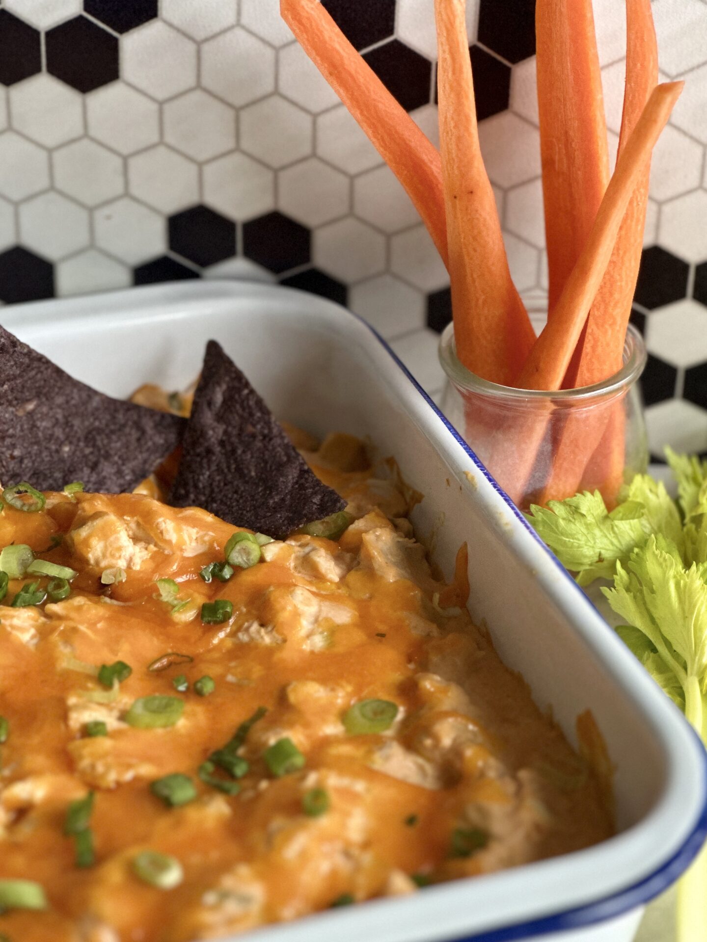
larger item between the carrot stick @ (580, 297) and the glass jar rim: The carrot stick.
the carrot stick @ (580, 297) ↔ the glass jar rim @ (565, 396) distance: 0.028 m.
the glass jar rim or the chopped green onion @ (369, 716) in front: The chopped green onion.
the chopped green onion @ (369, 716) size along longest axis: 0.013 m.
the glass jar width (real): 0.058 m.
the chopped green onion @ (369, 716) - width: 0.008 m.
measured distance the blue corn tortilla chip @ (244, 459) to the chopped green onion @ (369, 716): 0.103 m.
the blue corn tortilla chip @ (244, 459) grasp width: 0.049 m.
